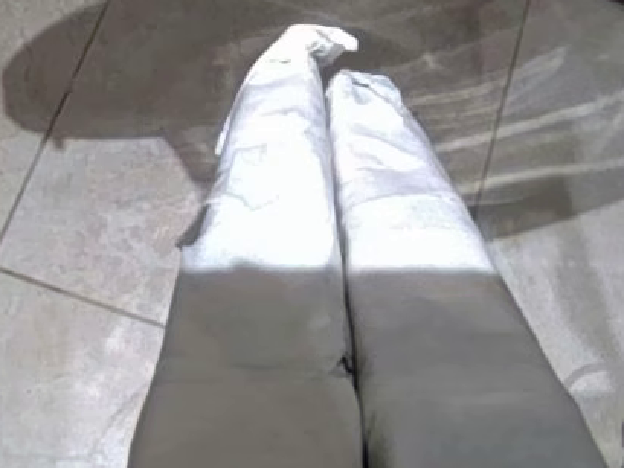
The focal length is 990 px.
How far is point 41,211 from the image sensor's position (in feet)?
2.437

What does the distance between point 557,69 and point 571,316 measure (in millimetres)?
208

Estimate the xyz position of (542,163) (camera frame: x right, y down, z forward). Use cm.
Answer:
(18.0, -5.7, 79.9)

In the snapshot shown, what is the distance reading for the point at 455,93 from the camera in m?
0.811

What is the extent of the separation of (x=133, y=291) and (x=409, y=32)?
12.35 inches

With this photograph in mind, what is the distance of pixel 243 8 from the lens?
81.5cm

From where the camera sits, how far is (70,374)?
70.9cm

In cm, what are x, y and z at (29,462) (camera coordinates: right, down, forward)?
(-19.7, 15.8, 68.8)

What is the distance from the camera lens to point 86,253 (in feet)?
2.417

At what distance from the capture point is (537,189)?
2.595ft

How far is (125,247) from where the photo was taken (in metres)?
0.742

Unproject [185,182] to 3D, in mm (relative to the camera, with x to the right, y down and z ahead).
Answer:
(-100, -41, 763)

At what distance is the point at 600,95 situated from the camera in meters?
0.822

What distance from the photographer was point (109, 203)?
75.0cm
